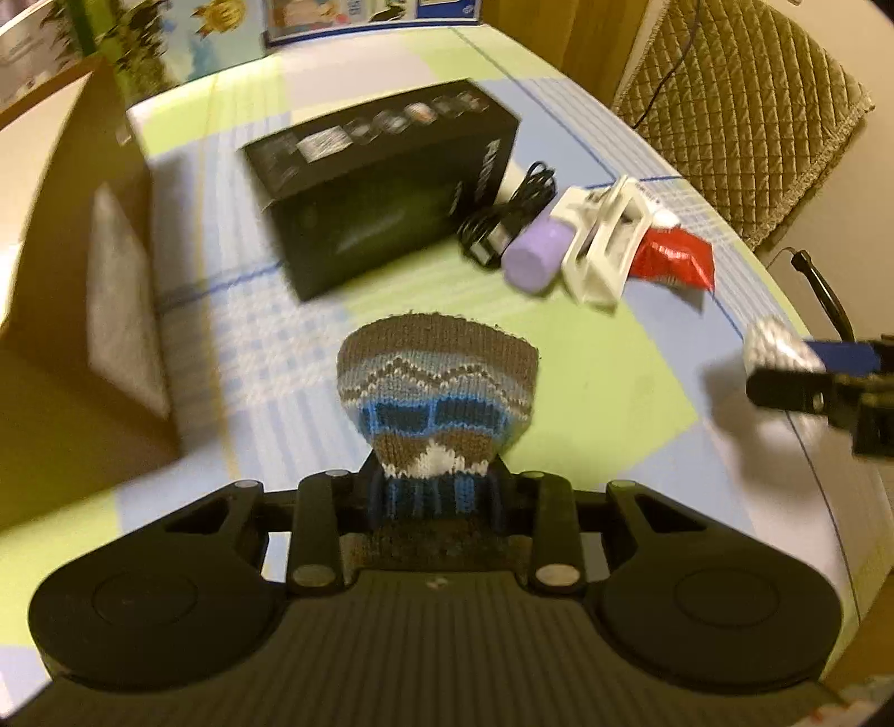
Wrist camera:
Give me the depth of the black box at (364, 185). Measure in cm. Number only.
Answer:
16.1
For a two-finger grasp, how wide is the purple cylinder? Measure in cm. Number only.
Answer:
2.7
Find the depth of the red packet. Measure in cm. Number only.
Answer:
21.4
Please tell me the depth of the purple cylinder as seen from the camera. Measure in cm. Number only.
Answer:
20.3
